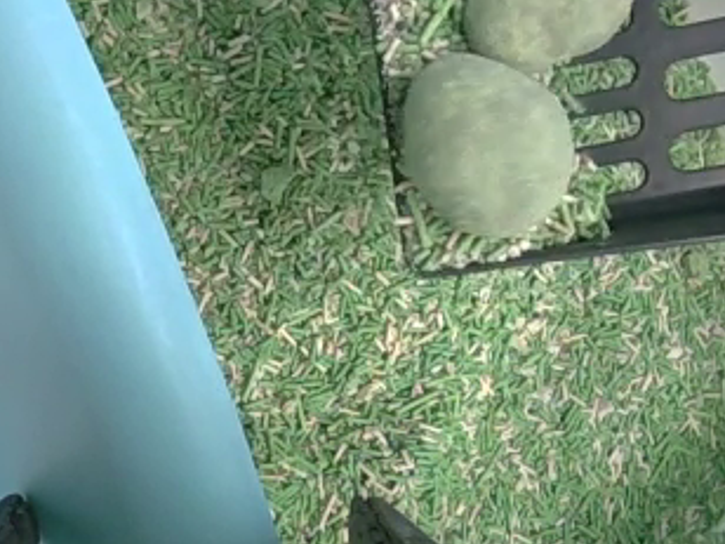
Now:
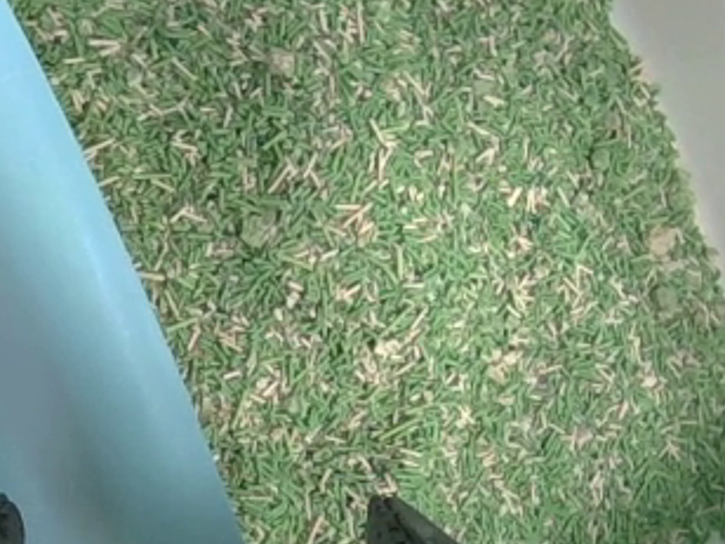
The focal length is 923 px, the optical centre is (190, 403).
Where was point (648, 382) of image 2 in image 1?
[674, 353]
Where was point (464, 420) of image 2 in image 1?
[485, 392]
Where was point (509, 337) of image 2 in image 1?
[534, 304]
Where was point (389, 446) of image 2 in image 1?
[407, 420]
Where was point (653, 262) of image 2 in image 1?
hidden
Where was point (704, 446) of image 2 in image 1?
out of view
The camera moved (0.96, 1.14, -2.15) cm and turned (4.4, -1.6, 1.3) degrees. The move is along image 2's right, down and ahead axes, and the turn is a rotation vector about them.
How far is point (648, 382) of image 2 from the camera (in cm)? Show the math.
In image 1: (674, 353)
Lens distortion: small
Corrected for the turn = (674, 353) rotated by (-4.4, 1.6, -1.3) degrees = (706, 412)
Parallax in x = 706 - 648 = 58 px
Pixels from centre = 706 - 190 = 516 px
Depth = (focal length * move right - pixels from centre * move ahead) / parallax = (923 * 0.96 - 516 * (-2.15)) / 58 = (886.08 - (-1109.4)) / 58 = 1995.48 / 58 = 34.4 cm
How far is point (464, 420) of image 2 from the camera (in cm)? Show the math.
In image 1: (485, 392)
Lens distortion: small
Corrected for the turn = (485, 392) rotated by (-4.4, 1.6, -1.3) degrees = (515, 456)
Parallax in x = 515 - 464 = 51 px
Pixels from centre = 515 - 190 = 325 px
Depth = (focal length * move right - pixels from centre * move ahead) / parallax = (923 * 0.96 - 325 * (-2.15)) / 51 = (886.08 - (-698.75)) / 51 = 1584.83 / 51 = 31.1 cm
